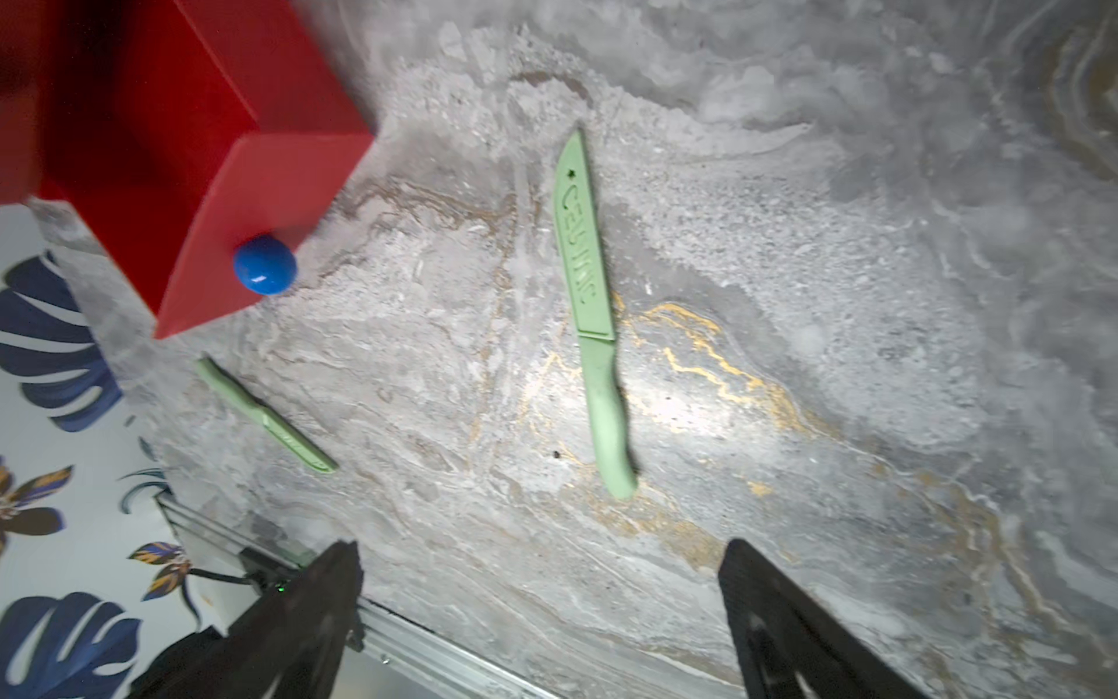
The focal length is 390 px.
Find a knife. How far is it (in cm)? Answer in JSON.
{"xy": [576, 229], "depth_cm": 17.8}
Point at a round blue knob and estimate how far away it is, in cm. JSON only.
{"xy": [262, 258], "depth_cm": 21.6}
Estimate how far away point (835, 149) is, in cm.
13.6
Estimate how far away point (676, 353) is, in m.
0.185
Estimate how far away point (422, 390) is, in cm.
26.5
